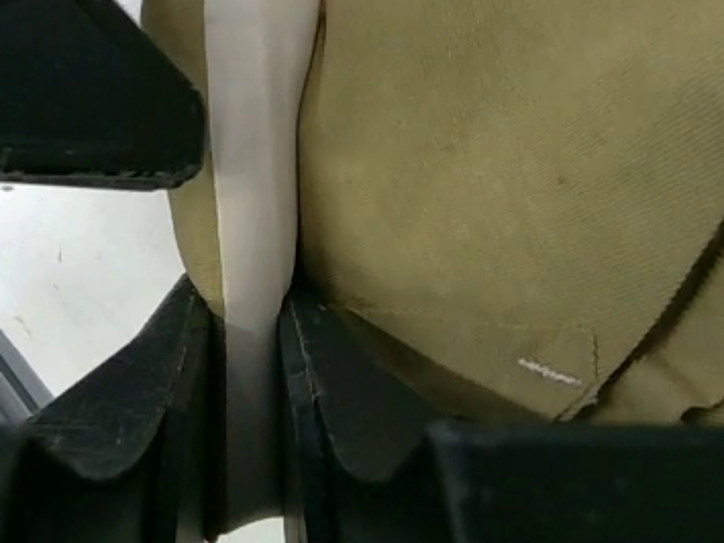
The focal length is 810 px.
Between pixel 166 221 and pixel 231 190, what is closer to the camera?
pixel 231 190

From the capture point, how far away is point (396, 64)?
12.2 centimetres

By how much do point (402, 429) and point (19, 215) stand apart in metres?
0.211

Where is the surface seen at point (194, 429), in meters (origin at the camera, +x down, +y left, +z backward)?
(0.018, 0.019, -0.092)

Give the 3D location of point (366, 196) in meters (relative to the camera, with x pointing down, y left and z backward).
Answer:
(-0.012, 0.000, -0.125)

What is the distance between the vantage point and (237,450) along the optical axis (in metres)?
0.124

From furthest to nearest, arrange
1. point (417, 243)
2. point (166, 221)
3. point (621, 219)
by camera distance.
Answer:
point (166, 221) > point (417, 243) > point (621, 219)

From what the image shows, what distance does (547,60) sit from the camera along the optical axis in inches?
4.15

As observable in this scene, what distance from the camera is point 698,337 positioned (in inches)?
3.84

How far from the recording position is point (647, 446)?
0.036 m

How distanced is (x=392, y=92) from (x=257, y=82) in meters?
0.022

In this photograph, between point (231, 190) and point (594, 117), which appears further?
point (231, 190)

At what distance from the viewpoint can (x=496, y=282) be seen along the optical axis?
113 millimetres

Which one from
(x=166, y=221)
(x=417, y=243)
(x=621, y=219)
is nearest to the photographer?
(x=621, y=219)

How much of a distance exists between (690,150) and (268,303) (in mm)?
63

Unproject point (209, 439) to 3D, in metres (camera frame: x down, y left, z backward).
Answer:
(0.024, 0.022, -0.117)

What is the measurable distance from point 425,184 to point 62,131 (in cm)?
5.2

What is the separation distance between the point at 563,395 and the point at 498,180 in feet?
0.094

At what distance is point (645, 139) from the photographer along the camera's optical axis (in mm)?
96

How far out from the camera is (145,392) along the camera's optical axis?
89mm

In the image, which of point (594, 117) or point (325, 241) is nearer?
point (594, 117)

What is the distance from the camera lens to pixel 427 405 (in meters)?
0.091

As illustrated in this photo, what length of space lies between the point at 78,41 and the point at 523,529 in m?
0.091
